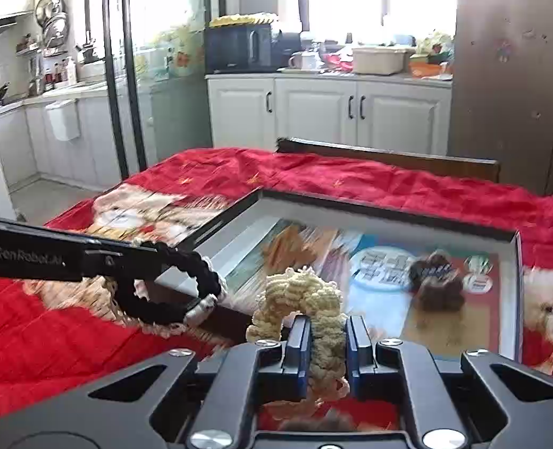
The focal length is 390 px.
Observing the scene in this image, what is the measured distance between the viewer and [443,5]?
1734 millimetres

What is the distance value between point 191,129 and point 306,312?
235.1 centimetres

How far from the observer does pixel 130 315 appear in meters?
0.215

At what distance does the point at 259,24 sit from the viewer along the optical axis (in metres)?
1.859

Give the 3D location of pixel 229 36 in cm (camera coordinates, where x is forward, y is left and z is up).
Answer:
(197.6, 27.6, 101.3)

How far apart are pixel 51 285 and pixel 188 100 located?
201.6 cm

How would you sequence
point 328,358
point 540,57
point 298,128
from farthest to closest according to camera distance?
point 298,128 → point 540,57 → point 328,358

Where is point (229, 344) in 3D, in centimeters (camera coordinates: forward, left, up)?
(31.5, 4.0, -9.8)

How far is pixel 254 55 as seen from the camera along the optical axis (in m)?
1.948

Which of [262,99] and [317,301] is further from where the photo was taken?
[262,99]

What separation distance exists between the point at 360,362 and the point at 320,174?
54.7 centimetres

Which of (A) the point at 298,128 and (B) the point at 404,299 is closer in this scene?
(B) the point at 404,299

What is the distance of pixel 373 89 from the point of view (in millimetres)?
1713

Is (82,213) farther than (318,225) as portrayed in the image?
Yes

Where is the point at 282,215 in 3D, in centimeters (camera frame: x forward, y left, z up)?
(49.0, -0.7, 1.1)

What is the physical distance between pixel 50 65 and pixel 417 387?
417.9 centimetres

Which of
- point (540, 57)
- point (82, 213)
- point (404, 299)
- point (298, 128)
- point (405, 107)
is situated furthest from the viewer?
point (298, 128)

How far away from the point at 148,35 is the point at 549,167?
6.379 feet

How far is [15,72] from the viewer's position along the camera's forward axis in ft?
10.328

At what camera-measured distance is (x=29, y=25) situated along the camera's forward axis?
3011mm

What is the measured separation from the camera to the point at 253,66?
1986 millimetres

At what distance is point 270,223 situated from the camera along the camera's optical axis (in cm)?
48.4

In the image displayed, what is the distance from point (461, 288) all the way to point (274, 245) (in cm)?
17.9
